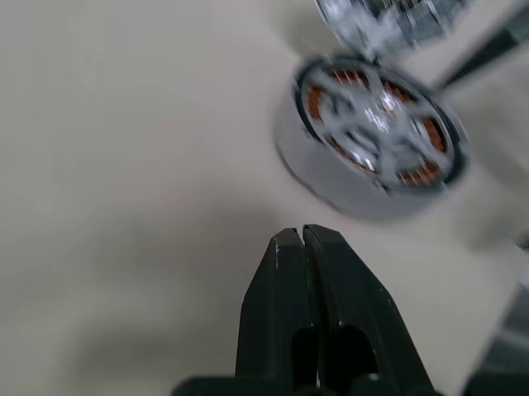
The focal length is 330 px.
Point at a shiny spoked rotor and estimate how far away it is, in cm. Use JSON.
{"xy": [377, 123], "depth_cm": 15.4}
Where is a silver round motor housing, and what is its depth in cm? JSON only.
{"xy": [374, 143], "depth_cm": 14.7}
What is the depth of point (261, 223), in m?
0.130
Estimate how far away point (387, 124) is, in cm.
15.6
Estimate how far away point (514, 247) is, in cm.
17.0
